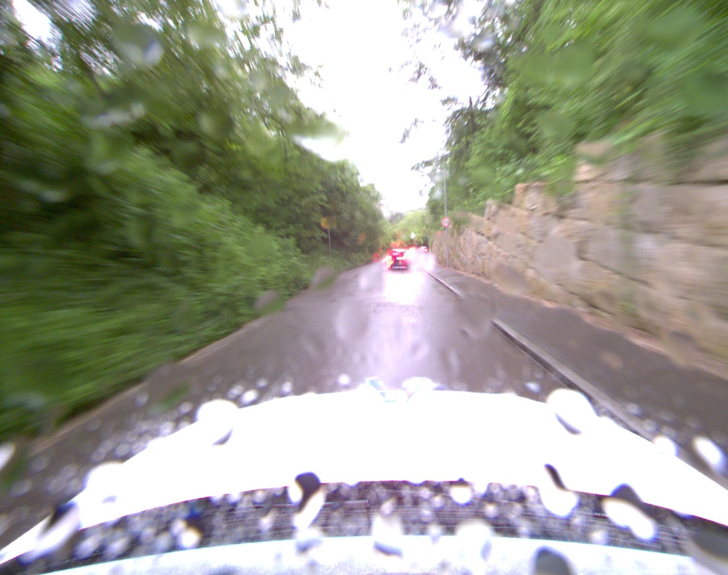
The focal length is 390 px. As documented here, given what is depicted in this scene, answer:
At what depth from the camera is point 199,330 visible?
254 inches

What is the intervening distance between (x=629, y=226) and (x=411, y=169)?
32033mm

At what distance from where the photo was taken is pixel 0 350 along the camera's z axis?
3249 mm

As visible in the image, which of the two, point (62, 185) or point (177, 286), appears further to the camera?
point (62, 185)

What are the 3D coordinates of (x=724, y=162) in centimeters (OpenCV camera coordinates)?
(398, -136, 393)

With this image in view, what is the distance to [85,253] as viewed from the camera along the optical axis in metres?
7.17

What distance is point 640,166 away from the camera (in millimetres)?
5120

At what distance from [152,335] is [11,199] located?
105 inches

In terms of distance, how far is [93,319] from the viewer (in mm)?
4765

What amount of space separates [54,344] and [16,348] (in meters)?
0.65

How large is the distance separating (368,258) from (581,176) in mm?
29927

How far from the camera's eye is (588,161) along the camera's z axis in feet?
22.9

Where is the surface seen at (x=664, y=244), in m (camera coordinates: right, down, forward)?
(4.05, -0.57, 4.98)

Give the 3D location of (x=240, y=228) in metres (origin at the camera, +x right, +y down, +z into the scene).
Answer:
(-4.37, -2.15, 14.22)

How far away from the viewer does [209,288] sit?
7.69 m

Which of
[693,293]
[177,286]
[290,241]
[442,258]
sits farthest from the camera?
[442,258]

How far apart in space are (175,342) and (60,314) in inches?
65.7

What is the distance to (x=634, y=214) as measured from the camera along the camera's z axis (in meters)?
5.48

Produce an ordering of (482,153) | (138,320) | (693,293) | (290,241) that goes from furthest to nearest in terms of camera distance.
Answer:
(482,153), (290,241), (138,320), (693,293)

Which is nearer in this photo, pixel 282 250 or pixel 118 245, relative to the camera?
pixel 118 245

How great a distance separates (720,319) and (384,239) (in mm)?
51951

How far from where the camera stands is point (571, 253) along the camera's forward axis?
7.63 metres

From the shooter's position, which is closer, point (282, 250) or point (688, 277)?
point (688, 277)
